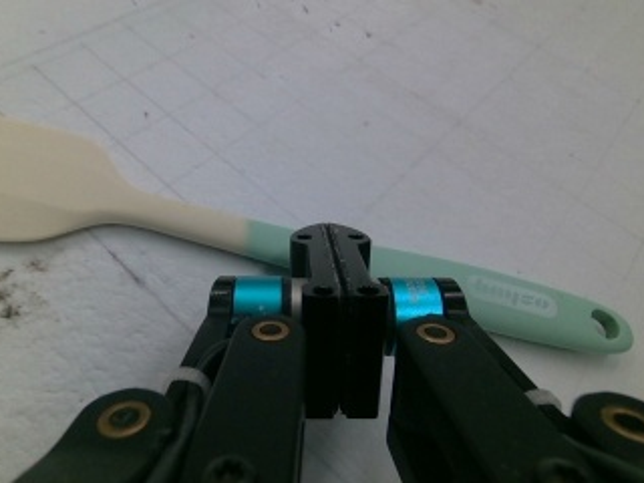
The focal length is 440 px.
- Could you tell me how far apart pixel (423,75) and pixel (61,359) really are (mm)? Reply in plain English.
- Straight-line distance, pixel (423,75) to pixel (61,359): 164mm.
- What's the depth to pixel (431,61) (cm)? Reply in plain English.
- Measured from the camera, pixel (431,61) is 19.0cm away.
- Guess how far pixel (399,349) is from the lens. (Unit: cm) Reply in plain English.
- The distance from the camera to pixel (399,349) is 7.3cm.
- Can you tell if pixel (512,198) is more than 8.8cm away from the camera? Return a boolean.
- true
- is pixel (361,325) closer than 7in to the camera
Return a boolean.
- true
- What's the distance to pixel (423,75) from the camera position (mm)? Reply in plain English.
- Along the camera's viewing axis, pixel (423,75) is 183mm out.
